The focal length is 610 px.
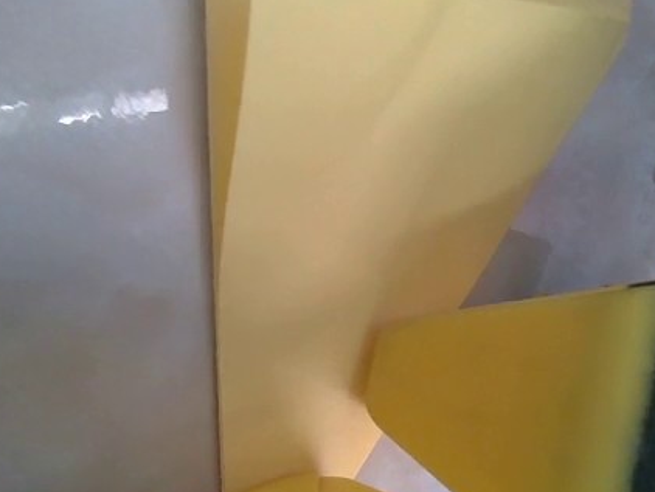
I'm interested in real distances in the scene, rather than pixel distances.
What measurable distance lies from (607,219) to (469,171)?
0.175 ft

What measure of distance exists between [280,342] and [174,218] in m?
0.023

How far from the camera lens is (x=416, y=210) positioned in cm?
9.7

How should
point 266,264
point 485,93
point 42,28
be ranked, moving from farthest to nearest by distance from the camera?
point 485,93 > point 266,264 > point 42,28

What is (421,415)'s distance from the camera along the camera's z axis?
0.269 ft

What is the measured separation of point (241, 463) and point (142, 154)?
0.143 ft

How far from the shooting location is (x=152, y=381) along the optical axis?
0.073 metres

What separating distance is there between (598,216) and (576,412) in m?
0.084

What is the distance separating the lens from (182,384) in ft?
0.247

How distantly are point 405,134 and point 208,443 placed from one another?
5.2cm

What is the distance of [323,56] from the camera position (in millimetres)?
80

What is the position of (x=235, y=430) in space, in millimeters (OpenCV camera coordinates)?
(-12, 25, 81)

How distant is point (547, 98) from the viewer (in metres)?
0.114

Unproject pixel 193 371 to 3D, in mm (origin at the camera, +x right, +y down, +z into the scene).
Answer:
(-17, 16, 76)

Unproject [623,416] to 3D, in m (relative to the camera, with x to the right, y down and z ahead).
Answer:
(0.028, 0.016, 0.058)

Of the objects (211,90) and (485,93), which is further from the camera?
(485,93)

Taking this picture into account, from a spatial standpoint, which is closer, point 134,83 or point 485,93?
point 134,83

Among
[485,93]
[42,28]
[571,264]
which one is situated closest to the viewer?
[42,28]

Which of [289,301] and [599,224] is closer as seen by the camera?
[289,301]

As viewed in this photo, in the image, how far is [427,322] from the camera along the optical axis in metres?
0.086

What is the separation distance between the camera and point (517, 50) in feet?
0.345

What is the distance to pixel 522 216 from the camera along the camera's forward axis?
116 mm

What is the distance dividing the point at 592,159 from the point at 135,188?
0.099 m
